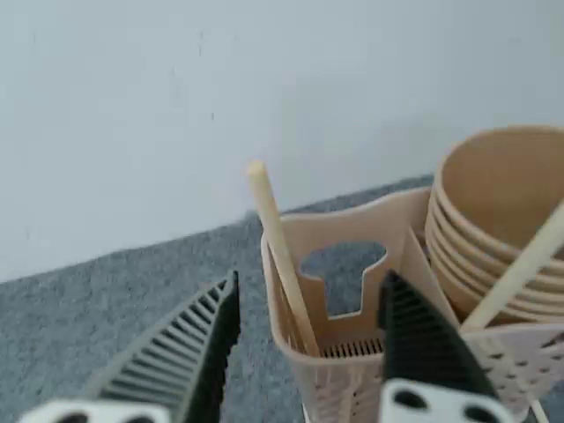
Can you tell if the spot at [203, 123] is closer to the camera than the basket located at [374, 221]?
no

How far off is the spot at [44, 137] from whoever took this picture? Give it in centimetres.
Along the camera's viewing axis, the spot at [44, 137] is 31.3 cm out.

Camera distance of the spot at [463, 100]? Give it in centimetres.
The spot at [463, 100] lies at roughly 38.1 cm from the camera.

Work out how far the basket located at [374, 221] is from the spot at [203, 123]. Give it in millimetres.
The 3D distance between the basket located at [374, 221] and the spot at [203, 123] comes to 185 mm.

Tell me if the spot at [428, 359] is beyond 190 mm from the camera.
no

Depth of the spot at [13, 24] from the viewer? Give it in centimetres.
Seen from the camera, the spot at [13, 24] lies at a depth of 25.9 cm.

